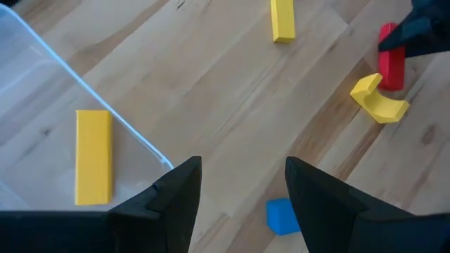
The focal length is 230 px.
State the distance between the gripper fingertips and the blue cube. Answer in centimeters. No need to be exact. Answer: It measures 17 centimeters.
